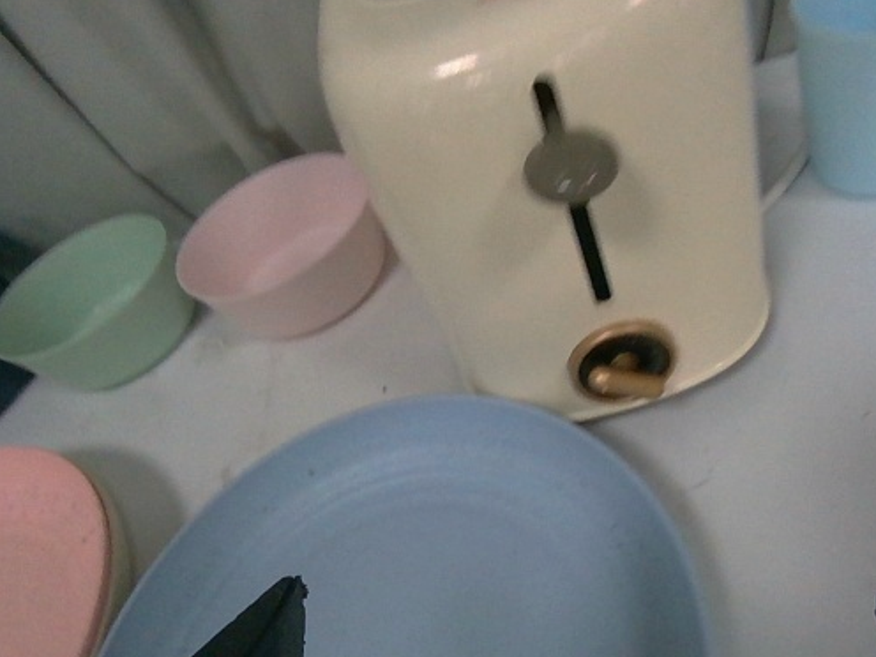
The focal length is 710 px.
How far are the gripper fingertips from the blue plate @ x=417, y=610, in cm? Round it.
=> 17
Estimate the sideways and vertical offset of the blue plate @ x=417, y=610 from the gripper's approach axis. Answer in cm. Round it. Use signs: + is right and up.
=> (-4, -12)
